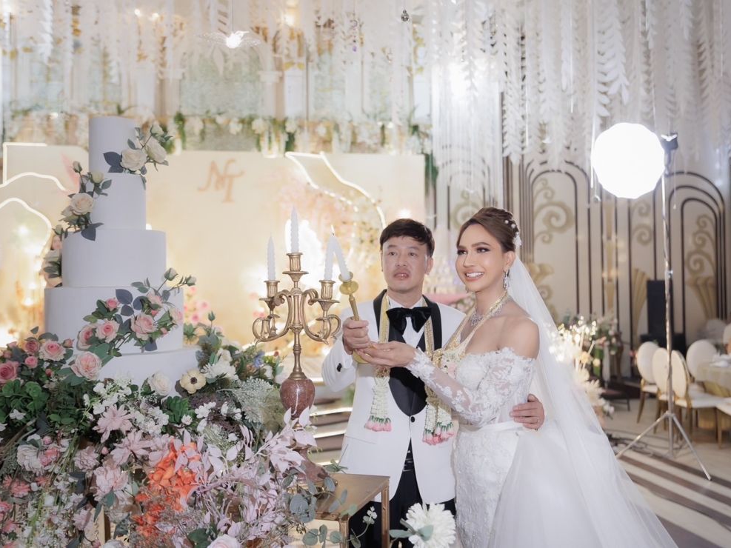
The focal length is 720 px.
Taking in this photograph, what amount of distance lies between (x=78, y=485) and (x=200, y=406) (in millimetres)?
424

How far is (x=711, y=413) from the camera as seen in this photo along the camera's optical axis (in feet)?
23.9

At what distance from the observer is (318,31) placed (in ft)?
27.6

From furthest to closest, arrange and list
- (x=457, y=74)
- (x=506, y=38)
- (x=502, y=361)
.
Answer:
(x=457, y=74) > (x=506, y=38) > (x=502, y=361)

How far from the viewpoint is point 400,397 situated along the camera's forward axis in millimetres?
2757

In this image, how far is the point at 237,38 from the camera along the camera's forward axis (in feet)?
14.9

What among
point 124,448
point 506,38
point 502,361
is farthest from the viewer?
point 506,38

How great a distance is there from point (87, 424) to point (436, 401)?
124 cm

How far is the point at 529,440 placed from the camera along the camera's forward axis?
249 centimetres

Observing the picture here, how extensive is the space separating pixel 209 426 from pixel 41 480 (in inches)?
19.4

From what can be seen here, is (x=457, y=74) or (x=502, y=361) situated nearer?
(x=502, y=361)

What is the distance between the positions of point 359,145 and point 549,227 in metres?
2.98

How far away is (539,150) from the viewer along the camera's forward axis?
8981 millimetres

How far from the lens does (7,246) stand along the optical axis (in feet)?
26.0

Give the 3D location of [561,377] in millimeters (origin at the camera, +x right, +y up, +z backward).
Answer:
(736, -388, -2702)

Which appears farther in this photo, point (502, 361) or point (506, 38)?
point (506, 38)

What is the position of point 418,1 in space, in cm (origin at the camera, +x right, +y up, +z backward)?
(49, 251, -662)

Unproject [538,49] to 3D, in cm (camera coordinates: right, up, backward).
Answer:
(132, 170, -546)

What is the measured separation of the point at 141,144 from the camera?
2665mm

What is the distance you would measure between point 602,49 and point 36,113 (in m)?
6.33

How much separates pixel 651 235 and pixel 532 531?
8.67 metres

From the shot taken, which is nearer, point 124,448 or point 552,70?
point 124,448

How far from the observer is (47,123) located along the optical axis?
807cm
